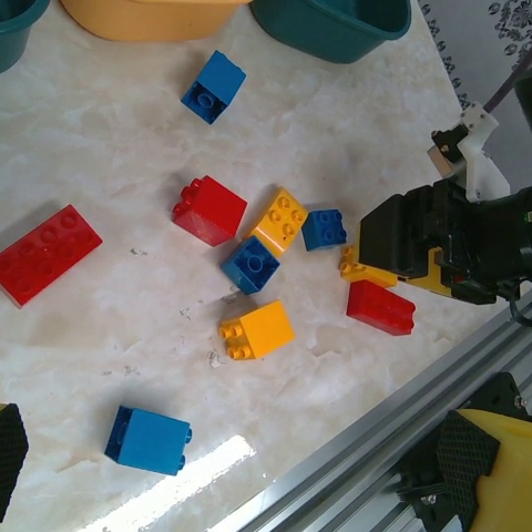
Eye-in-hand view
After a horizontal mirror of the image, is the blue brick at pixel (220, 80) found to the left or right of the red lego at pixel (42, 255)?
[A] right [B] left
B
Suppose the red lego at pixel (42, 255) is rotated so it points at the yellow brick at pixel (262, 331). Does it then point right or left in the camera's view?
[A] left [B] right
B
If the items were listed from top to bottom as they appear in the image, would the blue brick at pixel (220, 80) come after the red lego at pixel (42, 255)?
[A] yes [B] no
B
